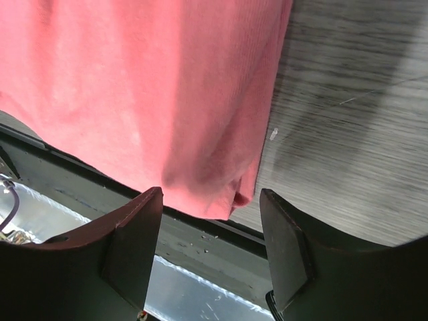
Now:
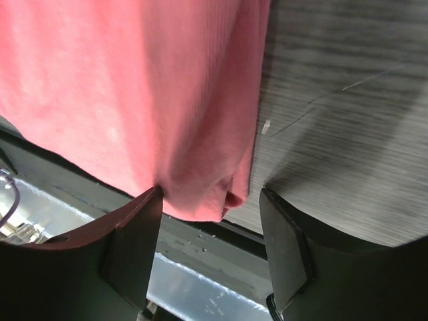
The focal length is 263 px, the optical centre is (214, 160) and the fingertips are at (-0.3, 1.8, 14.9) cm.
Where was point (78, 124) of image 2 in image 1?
[103, 129]
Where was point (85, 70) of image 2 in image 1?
[119, 81]
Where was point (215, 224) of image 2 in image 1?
[217, 225]
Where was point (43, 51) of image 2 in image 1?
[82, 64]
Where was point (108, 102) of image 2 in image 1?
[137, 110]
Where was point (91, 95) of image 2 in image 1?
[121, 103]
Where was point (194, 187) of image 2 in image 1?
[212, 186]
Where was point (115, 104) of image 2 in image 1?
[143, 111]
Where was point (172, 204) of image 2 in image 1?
[185, 202]
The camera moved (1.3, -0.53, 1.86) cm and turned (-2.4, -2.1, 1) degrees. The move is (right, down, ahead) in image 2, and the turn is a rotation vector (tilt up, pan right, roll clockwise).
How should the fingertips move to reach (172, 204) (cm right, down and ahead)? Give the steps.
In image 1: (185, 202)
Lens distortion: small
With the camera's turn undone = (185, 202) rotated by (2.4, 2.1, -1) degrees = (195, 191)
Shift in x = 195 - 172 = 23 px
Pixels from centre = 195 - 214 = -19 px
Depth = (focal length * move right - pixels from centre * move ahead) / shift = (263 * 1.3 - (-19) * 1.86) / 23 = (341.9 - (-35.34)) / 23 = 377.24 / 23 = 16.4 cm
Right of the camera = (x - centre x) * depth / focal length = (172 - 214) * 16.4 / 263 = -2.6 cm
Down from the camera = (y - centre y) * depth / focal length = (204 - 160) * 16.4 / 263 = 2.7 cm
From the fingertips = (right, down, depth) - fingertips = (-2.6, 2.7, 16.4) - (-0.3, 1.8, 14.9) = (-2.3, 0.9, 1.5) cm
Between the fingers? maybe
